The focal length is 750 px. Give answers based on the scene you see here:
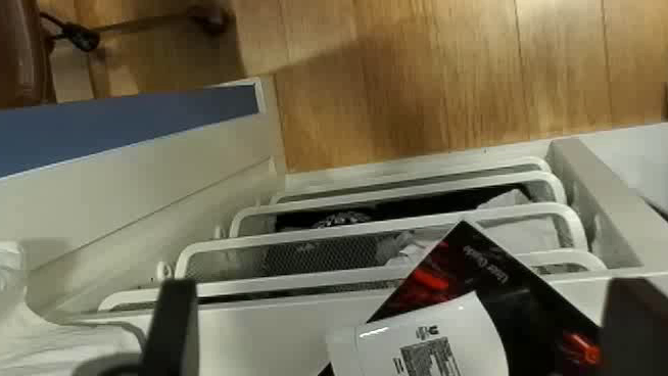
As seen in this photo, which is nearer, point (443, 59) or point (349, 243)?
point (349, 243)

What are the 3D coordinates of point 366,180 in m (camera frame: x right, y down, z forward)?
(0.053, -0.012, 1.291)

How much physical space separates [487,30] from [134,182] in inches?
29.22

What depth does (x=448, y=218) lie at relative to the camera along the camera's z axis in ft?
2.560

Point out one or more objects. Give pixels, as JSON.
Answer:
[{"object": "top tray", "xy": [304, 280]}, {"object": "white canister", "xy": [426, 353]}]

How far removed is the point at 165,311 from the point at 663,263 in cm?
48.0

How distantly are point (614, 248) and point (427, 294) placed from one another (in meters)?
0.205

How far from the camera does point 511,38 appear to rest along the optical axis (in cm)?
128.1

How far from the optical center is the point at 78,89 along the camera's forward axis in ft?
4.790

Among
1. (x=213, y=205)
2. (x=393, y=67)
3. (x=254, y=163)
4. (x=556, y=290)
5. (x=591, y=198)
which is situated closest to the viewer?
(x=556, y=290)

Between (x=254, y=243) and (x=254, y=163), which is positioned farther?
(x=254, y=163)

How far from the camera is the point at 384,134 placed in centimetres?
135.1

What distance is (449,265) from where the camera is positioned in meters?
0.524

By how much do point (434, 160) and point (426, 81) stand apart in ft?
0.460

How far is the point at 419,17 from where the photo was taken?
1307 mm

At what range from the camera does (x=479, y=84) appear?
1304 mm

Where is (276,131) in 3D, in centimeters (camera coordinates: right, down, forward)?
(-10.3, -10.0, 132.6)

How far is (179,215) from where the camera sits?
0.869 meters
